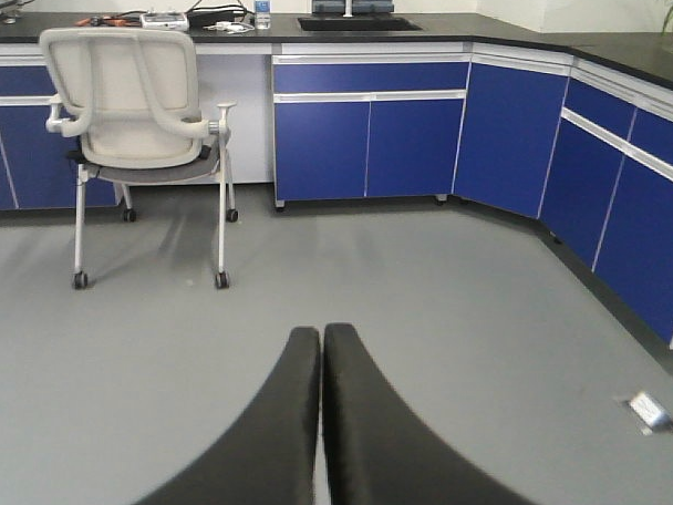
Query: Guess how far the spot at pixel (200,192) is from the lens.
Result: 2.55 m
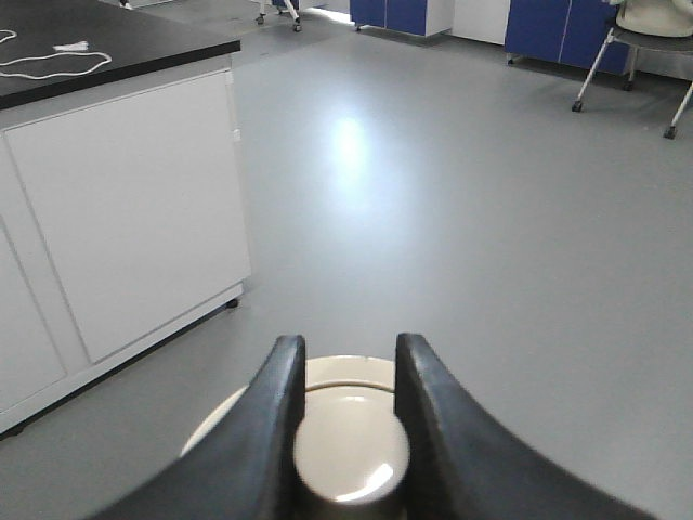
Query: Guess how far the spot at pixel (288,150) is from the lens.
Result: 2.64 m
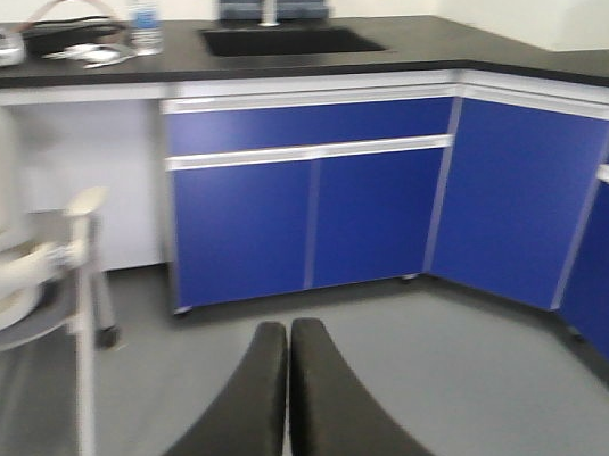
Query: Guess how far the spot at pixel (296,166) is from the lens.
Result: 1.49 m
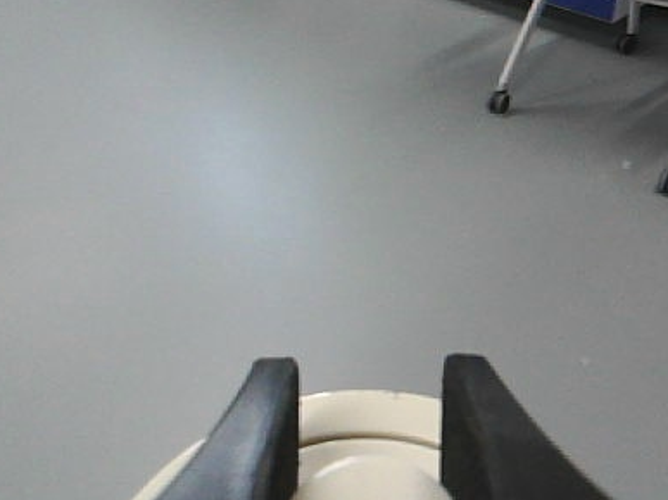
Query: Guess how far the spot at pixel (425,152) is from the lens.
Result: 2.01 m
